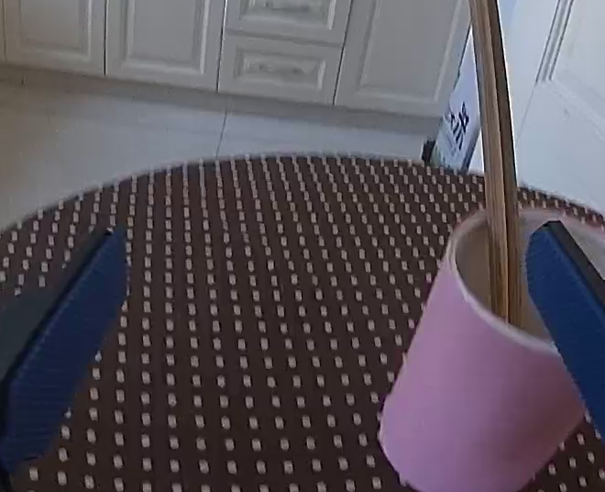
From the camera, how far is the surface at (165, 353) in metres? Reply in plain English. Approximately 0.268 meters.
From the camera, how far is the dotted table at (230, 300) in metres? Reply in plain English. Approximately 0.304 meters.
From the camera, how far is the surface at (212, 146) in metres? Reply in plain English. Approximately 1.723 meters.
